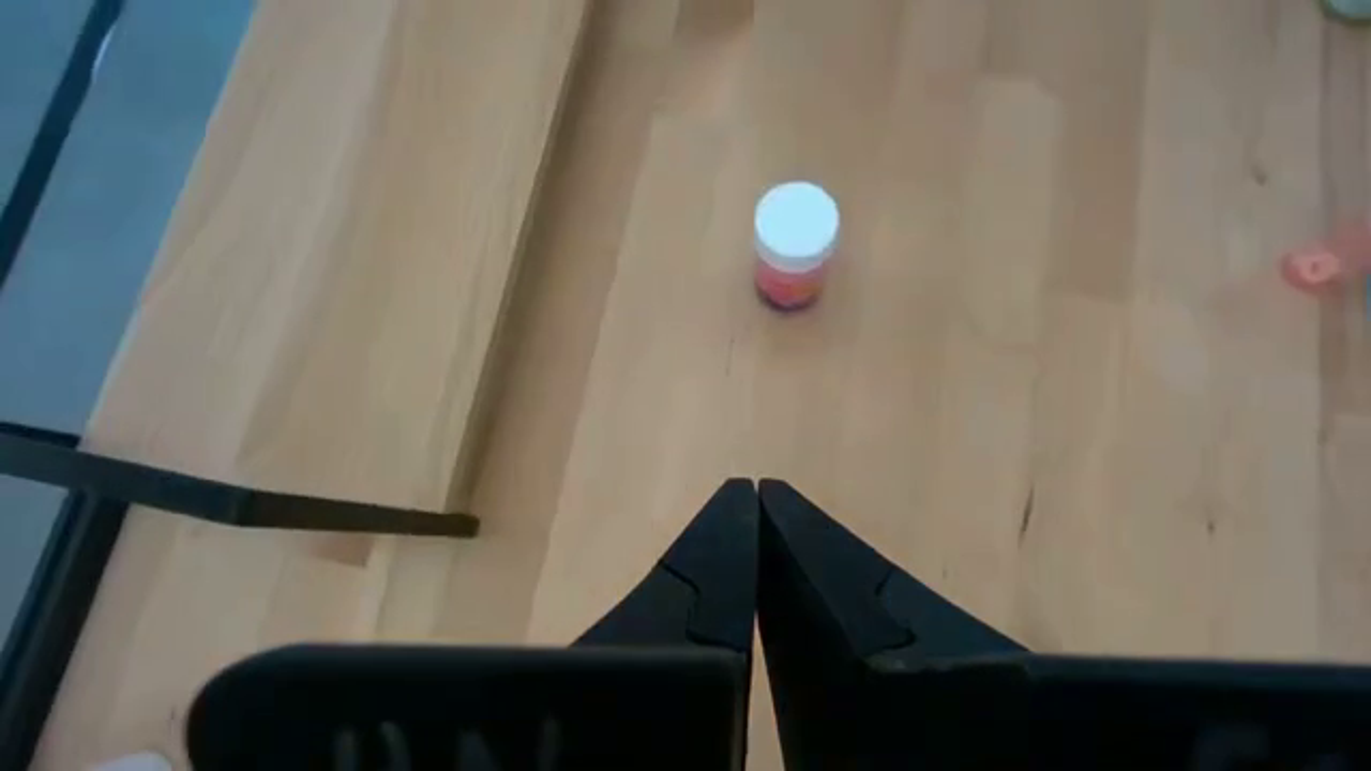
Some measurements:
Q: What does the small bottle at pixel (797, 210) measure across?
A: Just about 3.7 cm.
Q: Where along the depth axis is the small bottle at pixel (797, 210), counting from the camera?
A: 32.3 cm, roughly.
